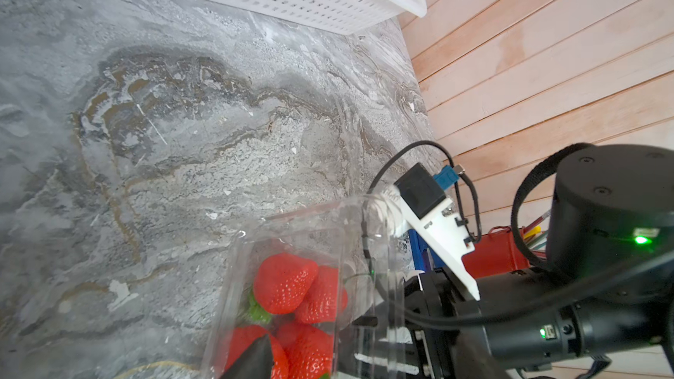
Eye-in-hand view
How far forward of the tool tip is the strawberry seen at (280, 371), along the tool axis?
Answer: About 0.033 metres
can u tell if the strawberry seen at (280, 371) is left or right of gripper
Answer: Left
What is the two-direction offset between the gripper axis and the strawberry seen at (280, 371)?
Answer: 0.050 metres to the left, 0.070 metres down
